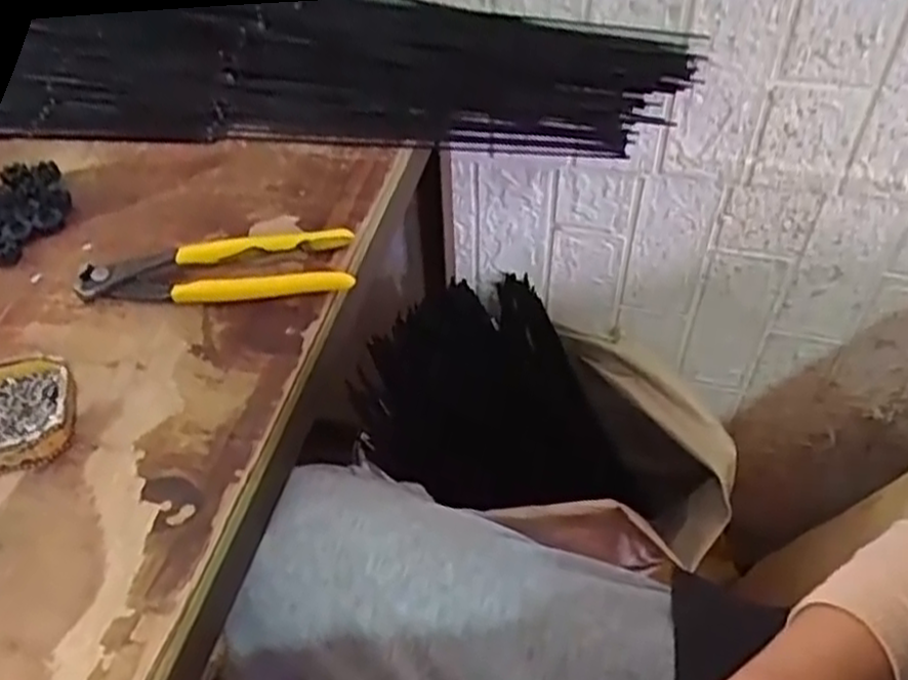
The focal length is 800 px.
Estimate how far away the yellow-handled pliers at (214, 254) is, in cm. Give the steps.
Edge pixels: (73, 286), (349, 229)
Physical span across the line of sight ≈ 17.3 cm
Span in the image = √((349 - 73)² + (286 - 229)²) = 282 px
Depth = focal length · physical span / span in the image = 800 · 17.3 / 282 = 49.1 cm
